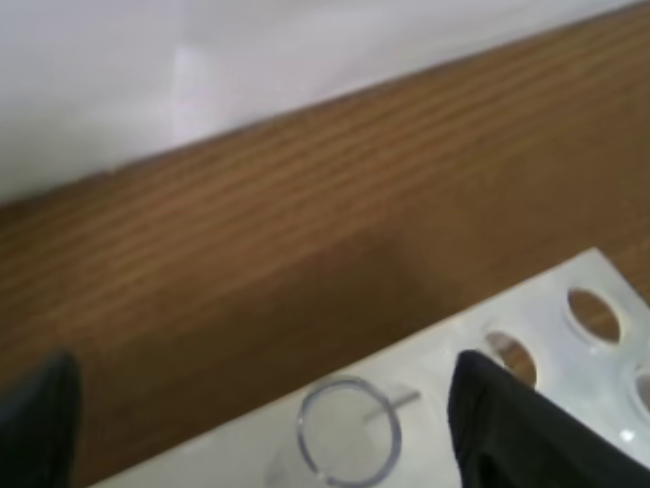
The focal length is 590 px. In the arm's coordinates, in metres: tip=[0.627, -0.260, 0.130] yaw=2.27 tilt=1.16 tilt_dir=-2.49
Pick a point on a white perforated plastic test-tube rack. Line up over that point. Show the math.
White perforated plastic test-tube rack: pixel (587, 368)
Going straight down, the gripper lands at: (249, 446)
Error right in the picture ≈ 0.083 m
Error up in the picture ≈ 0.024 m
Picture right, in the arm's axes = (cos(yaw), sin(yaw)) = (cos(2.27), sin(2.27)) = (-0.644, 0.765)
Picture up, in the arm's axes = (-sin(yaw), cos(yaw)) = (-0.765, -0.644)
Move = error right × picture right + error up × picture up = 0.083 × (-0.644, 0.765) + 0.024 × (-0.765, -0.644) = (-0.072, 0.048) m
New position = tip + move = (0.627, -0.260) + (-0.072, 0.048) = (0.555, -0.212) m
Length of the move = √((-0.072)² + 0.048²) = 0.087 m
Lined up before the move (within 0.02 m)? 0.087 ≥ 0.02, so no
